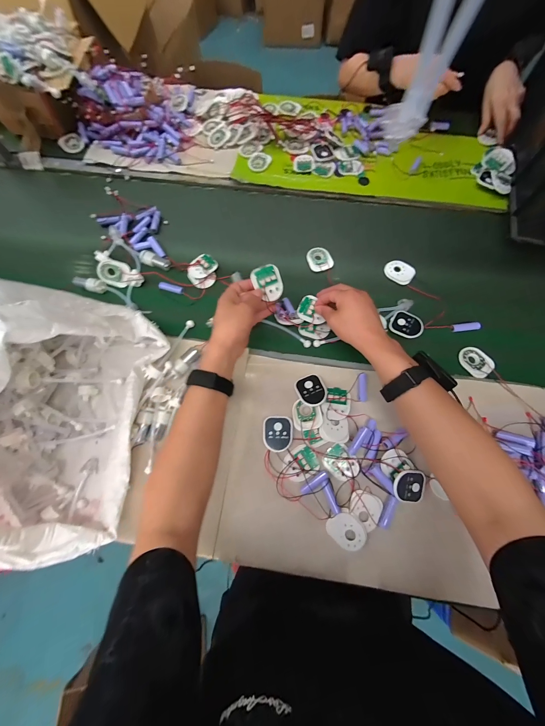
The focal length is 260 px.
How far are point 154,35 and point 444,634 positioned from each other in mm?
2743

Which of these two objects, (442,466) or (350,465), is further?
(350,465)

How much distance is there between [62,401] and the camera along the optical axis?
0.49 metres

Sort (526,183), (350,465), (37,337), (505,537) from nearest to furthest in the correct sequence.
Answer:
(505,537) → (37,337) → (350,465) → (526,183)

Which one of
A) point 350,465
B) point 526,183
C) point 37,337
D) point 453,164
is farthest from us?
point 453,164

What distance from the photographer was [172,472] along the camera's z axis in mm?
306

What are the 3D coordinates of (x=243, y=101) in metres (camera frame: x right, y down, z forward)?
(-0.077, -0.703, 0.706)

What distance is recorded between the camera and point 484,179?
0.62m

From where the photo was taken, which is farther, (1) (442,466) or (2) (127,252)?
(2) (127,252)

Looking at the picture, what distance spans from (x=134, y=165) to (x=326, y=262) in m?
0.56

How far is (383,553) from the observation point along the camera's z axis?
39.1 cm

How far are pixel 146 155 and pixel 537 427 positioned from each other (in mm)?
1012

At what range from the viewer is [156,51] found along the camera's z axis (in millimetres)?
1475

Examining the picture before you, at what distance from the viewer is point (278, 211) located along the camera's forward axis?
0.64m

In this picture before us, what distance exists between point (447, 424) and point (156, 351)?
1.478 feet

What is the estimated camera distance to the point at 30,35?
0.59 meters

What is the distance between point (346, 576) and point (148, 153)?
0.99 meters

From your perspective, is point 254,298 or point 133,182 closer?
point 254,298

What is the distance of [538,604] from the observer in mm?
221

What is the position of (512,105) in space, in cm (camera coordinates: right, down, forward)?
(58.1, -62.5, 63.7)

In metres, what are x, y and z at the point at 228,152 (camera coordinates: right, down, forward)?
(-0.111, -0.534, 0.666)

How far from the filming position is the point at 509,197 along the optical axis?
60.6cm

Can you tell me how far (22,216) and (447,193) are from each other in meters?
1.09
